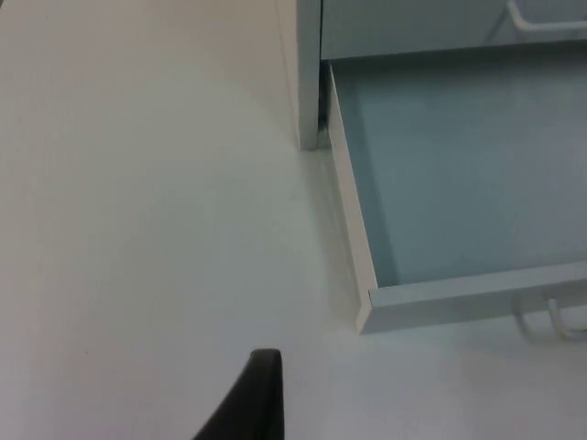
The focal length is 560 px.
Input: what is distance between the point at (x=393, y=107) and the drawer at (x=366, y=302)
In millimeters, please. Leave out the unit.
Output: 206
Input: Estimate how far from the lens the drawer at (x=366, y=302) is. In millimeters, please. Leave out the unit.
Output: 342
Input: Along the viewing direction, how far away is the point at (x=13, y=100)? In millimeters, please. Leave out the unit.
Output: 503
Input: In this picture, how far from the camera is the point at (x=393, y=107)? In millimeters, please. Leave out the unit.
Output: 481
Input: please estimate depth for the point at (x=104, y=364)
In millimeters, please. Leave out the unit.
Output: 379
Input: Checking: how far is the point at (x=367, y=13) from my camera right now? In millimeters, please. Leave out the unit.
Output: 362
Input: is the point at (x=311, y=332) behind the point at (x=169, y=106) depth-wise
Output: No.
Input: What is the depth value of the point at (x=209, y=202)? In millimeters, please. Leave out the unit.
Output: 446
